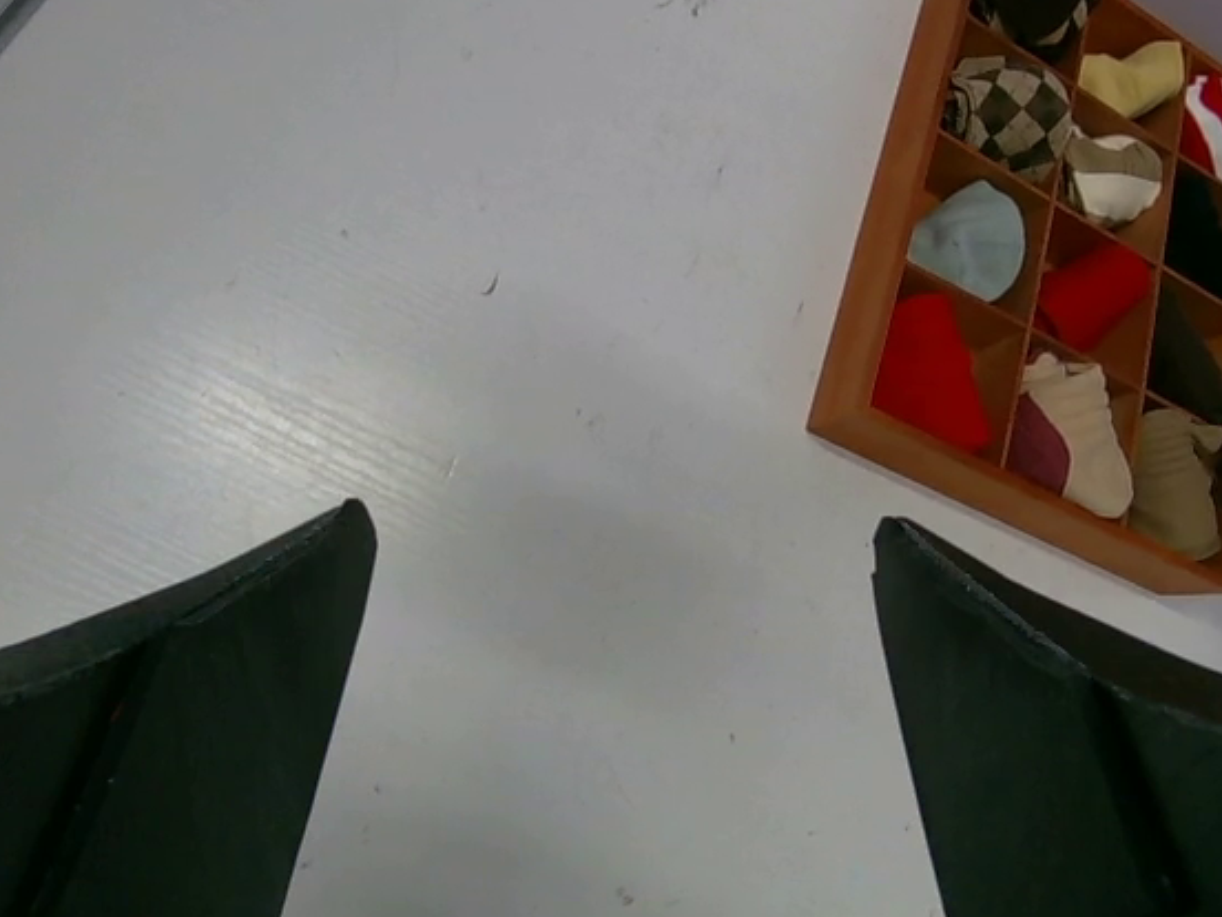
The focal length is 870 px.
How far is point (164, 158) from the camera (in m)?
0.37
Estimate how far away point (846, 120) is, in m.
0.51
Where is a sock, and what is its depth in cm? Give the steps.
Position in the image: (1065, 450)
Opposite edges: (1065, 498), (1091, 365)
Size in pixels = √((1091 - 1065)² + (498 - 365)²) = 136 px
Real size ≈ 7.5 cm
Depth = focal length · real size / size in pixels = 870 · 7.5 / 136 = 48.0 cm
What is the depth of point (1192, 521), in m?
0.48
